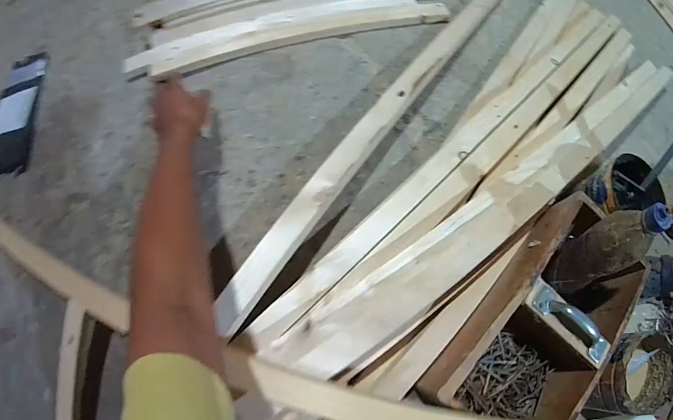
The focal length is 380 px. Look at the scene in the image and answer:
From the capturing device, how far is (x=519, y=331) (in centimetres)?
45.9

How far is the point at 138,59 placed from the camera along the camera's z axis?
57.4 centimetres

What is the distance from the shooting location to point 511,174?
1.616 feet

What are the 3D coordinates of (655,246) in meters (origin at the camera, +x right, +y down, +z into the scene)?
(0.609, 0.073, 0.529)

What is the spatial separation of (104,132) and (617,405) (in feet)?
2.895

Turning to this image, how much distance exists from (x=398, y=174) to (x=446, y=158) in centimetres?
7.5

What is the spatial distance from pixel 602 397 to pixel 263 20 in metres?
0.805

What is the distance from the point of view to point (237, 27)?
0.588 metres

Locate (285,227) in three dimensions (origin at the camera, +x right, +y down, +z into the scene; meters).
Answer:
(-0.061, 0.020, 0.448)

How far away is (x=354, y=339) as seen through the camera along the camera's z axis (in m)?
0.394

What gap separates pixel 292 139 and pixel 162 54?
0.295 m

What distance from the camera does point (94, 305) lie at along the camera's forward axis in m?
0.390

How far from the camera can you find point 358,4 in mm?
625

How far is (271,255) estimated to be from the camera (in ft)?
1.418

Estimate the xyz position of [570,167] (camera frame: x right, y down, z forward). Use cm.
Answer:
(35.2, -6.6, 48.8)

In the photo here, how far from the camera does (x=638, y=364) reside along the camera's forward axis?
1.294 feet

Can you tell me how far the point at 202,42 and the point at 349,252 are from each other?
43.9cm

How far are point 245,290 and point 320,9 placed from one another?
49.4 cm
